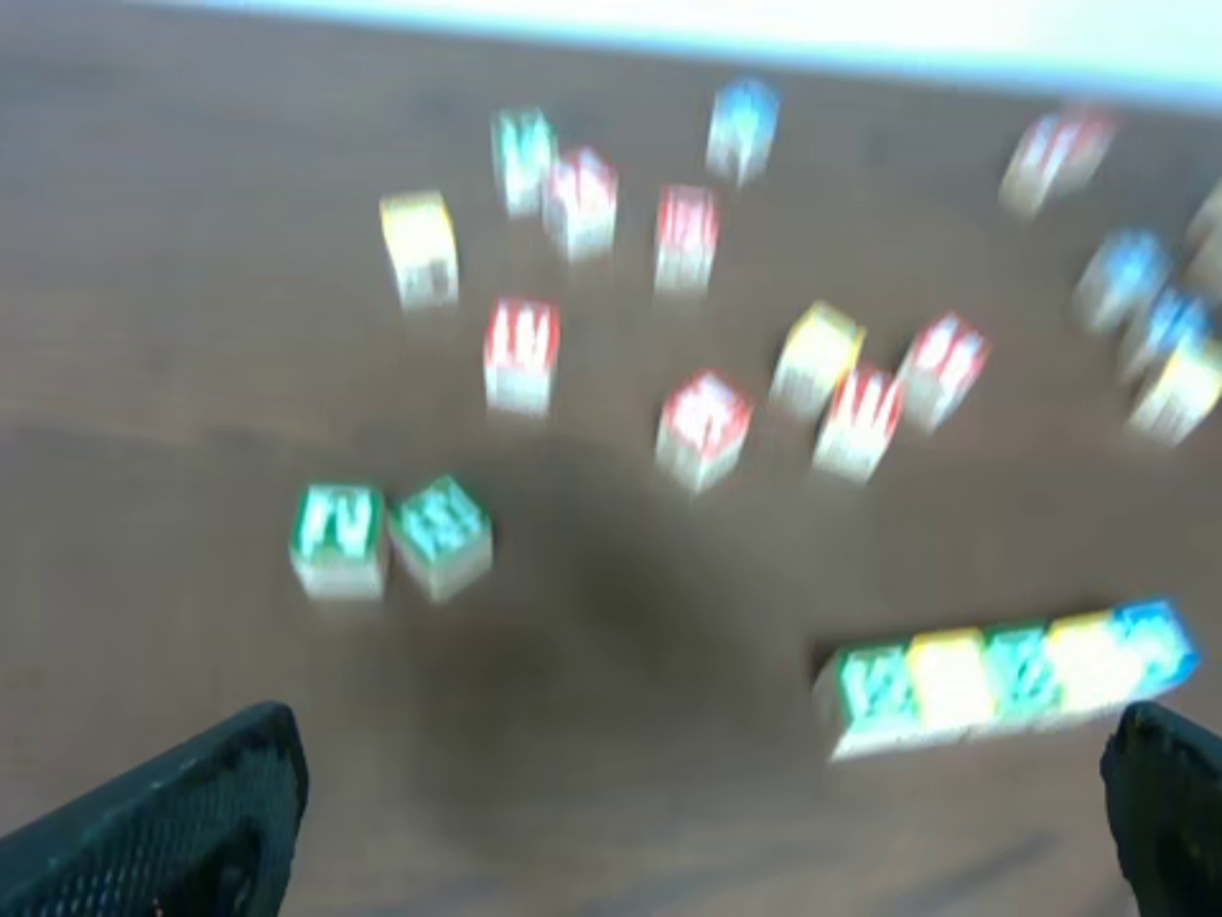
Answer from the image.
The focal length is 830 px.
- If the arm must stay on the far side of the green cube @ (x=339, y=548) from the yellow block @ (x=943, y=653), which side of the green cube @ (x=339, y=548) should it be on, left or right?
[1] left
[2] right
- 1
- After turning this image 90 degrees to the left, is the yellow block @ (x=943, y=653) in the bottom or top half?
[1] bottom
[2] top
- 2
- After a top-bottom mirror of this image, would the green cube @ (x=339, y=548) sit in the left or right half?
[1] left
[2] right
- 1
